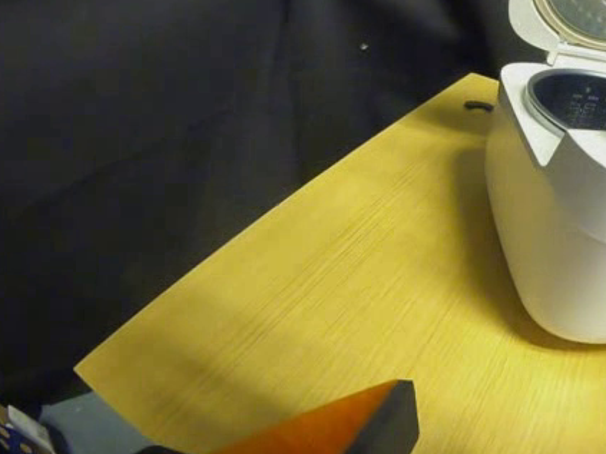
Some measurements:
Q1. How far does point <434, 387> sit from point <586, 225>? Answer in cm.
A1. around 16.3 cm

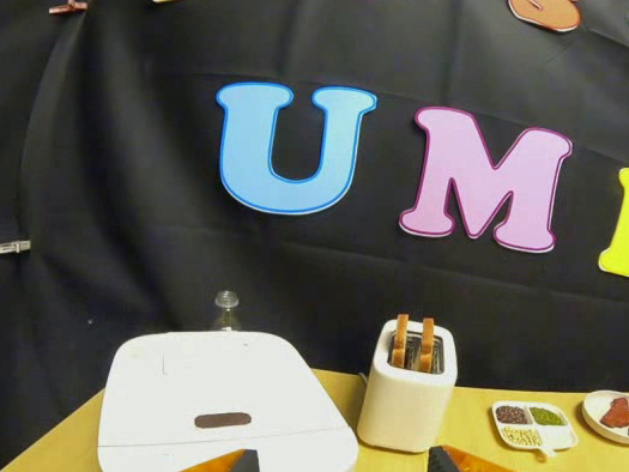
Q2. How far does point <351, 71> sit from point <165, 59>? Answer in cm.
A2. around 41.8 cm

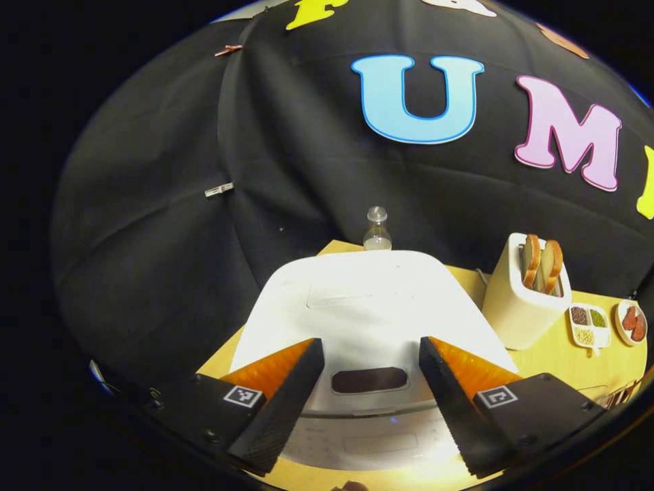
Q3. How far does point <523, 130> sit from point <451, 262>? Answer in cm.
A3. around 45.9 cm

